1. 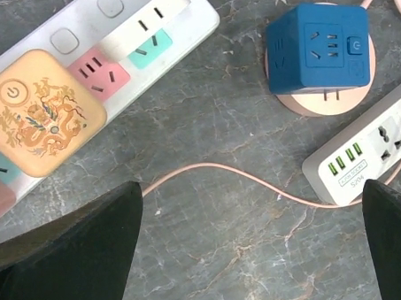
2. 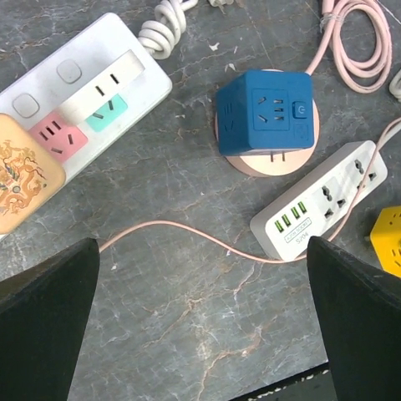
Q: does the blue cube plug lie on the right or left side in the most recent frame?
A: Right.
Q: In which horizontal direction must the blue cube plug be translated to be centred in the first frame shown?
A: Left.
